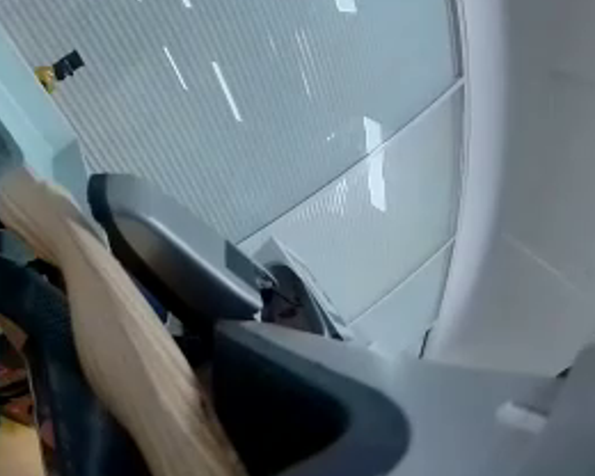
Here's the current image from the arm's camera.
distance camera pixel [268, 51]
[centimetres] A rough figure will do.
93
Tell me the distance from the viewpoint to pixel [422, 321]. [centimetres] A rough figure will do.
294
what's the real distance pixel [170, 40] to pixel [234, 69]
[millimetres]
209
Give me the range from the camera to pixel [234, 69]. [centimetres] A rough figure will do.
90
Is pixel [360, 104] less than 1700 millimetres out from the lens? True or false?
True.
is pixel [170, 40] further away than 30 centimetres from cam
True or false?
True.
